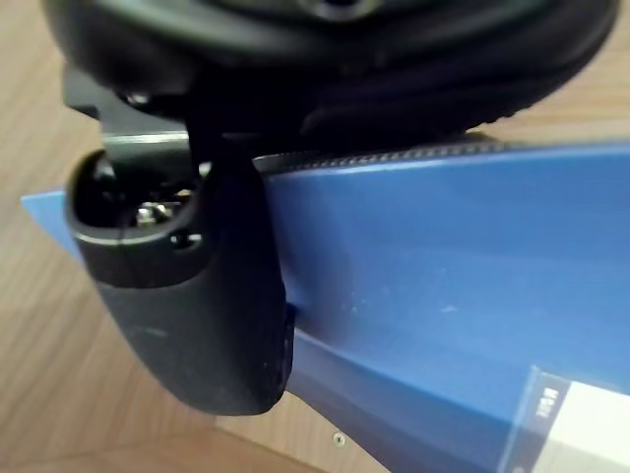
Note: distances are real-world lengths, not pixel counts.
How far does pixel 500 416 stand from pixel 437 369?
20 millimetres

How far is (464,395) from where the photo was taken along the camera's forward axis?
80 millimetres

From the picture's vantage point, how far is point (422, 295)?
0.068 metres

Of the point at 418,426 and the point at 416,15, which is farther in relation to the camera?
the point at 418,426

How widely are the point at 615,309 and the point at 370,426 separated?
0.091 meters

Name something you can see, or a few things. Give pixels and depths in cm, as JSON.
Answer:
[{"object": "blue folder", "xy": [424, 287], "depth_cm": 6.7}]

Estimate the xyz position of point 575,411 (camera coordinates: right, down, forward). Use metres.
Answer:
(0.059, 0.040, 0.068)

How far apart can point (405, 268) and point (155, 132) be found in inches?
2.19

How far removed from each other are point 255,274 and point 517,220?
51mm

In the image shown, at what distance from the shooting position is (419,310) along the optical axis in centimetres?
7.1

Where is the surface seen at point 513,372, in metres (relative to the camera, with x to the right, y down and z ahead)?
(0.045, 0.031, 0.069)

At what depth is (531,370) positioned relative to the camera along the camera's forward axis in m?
0.067

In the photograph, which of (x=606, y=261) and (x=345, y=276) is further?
(x=345, y=276)

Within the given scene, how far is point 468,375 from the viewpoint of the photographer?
7.5cm

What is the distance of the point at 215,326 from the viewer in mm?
59

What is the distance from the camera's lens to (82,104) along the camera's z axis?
0.049 meters

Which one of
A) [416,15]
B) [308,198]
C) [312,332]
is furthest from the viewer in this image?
[312,332]

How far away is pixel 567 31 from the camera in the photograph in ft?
0.134
